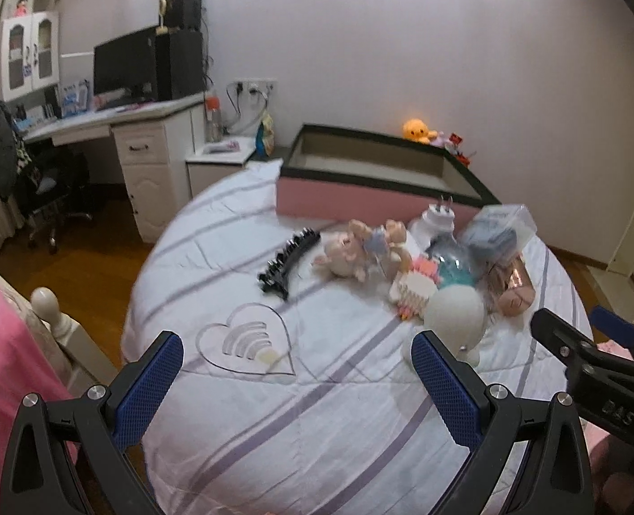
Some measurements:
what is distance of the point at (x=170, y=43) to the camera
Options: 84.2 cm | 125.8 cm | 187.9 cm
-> 84.2 cm
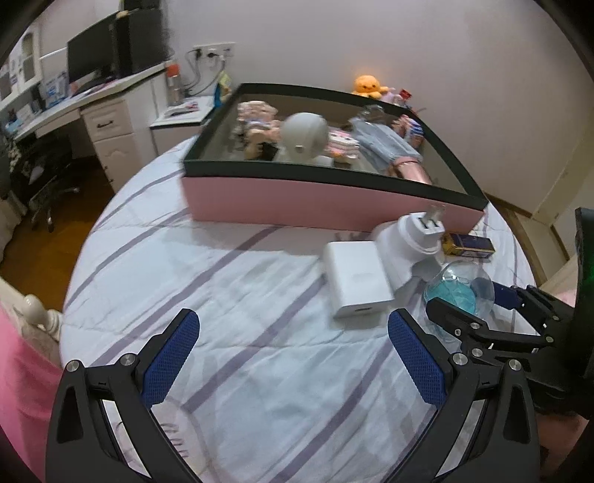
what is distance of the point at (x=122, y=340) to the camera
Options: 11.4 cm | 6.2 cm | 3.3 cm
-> 11.4 cm
